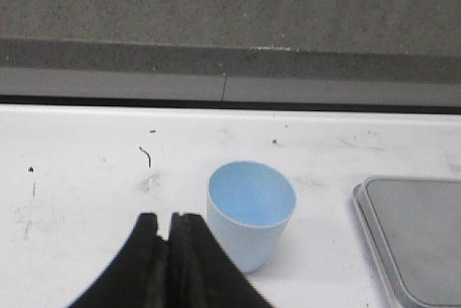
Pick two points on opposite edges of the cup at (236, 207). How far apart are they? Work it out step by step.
Physical size ≈ 7.3 cm
Edge pixels: (208, 192), (281, 233)
Apparent size = √((281 − 208)² + (233 − 192)²) = 84 px
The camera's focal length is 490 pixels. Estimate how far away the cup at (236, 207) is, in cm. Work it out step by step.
Depth = focal length × physical size / apparent size = 490 × 7.3 / 84 = 42.6 cm
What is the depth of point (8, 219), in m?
0.48
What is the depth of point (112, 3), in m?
0.62
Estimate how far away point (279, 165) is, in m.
0.56
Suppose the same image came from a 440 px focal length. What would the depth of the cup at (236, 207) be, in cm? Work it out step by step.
Depth = focal length × physical size / apparent size = 440 × 7.3 / 84 = 38.2 cm
